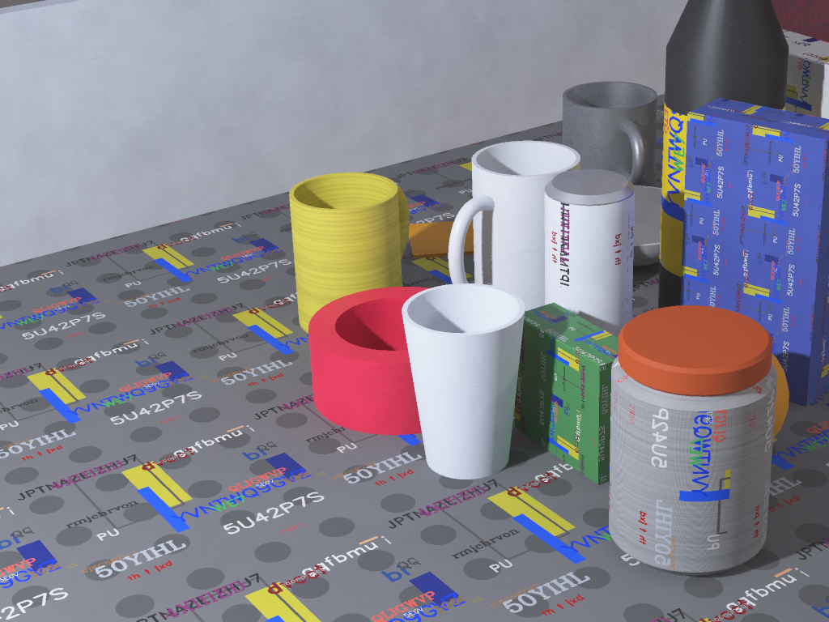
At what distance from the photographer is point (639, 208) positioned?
1.178 meters

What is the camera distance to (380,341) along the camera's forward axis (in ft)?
3.214

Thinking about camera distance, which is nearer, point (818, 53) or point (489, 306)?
point (489, 306)

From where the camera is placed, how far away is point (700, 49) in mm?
933

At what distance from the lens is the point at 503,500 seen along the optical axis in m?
0.836

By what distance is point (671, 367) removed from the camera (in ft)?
2.355

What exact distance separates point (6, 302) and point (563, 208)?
0.443m

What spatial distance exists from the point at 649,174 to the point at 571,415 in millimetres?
446

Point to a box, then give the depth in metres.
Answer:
(762, 229), 0.894 metres

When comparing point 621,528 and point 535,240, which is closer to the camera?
point 621,528

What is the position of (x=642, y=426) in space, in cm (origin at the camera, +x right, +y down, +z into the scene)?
(11.0, 5.6, 73.5)

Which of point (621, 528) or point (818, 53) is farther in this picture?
point (818, 53)

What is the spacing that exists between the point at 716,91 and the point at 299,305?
0.313 m

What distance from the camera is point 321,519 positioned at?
0.825m

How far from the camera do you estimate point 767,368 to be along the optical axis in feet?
2.400

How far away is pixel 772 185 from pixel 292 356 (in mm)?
330

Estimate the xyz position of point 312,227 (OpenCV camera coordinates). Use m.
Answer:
(-0.066, -0.054, 0.995)

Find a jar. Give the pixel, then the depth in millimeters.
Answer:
[691, 439], 725 millimeters

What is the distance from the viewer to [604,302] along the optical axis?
904mm
